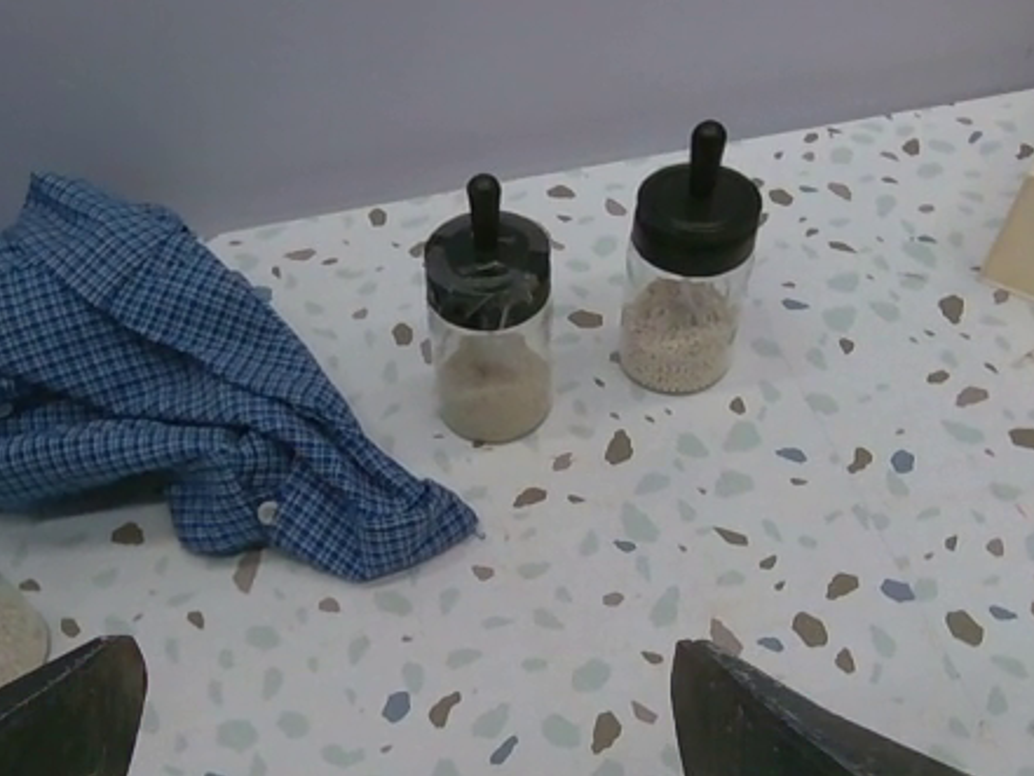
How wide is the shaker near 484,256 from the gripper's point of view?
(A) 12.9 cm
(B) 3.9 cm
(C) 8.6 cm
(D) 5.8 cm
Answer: D
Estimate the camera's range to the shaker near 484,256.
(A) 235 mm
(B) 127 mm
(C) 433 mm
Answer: C
